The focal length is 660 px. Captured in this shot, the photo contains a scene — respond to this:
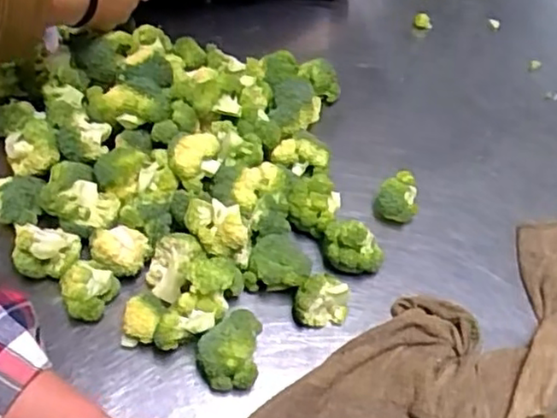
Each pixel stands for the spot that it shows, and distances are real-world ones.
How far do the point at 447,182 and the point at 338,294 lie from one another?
197 millimetres

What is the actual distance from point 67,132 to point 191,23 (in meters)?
0.296

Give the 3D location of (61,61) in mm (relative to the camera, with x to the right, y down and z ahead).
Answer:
(-226, -153, 689)

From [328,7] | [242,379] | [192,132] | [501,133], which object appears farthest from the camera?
[328,7]

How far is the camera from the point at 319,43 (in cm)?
83.6

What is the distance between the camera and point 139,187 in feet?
2.031

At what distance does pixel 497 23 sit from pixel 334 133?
0.999ft

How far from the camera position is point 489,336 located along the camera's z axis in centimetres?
59.2

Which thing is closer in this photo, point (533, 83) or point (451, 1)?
point (533, 83)

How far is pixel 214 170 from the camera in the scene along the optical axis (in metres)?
0.616

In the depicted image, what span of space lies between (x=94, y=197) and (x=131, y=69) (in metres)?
0.140

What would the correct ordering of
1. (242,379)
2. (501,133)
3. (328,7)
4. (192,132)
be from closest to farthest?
(242,379)
(192,132)
(501,133)
(328,7)

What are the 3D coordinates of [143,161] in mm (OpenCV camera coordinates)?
(-126, -45, 621)

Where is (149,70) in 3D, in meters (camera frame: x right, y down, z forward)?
(-0.130, -0.139, 0.665)

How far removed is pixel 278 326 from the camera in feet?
1.909

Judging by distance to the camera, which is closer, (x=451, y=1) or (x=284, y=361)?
(x=284, y=361)

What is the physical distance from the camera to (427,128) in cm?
74.1

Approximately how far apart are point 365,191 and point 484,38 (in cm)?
31.9

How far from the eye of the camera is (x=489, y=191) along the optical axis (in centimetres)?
69.0

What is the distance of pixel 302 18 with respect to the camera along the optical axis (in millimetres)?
844

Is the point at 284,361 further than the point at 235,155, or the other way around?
the point at 235,155

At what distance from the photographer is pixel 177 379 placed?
54.7 centimetres

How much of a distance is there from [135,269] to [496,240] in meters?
0.353
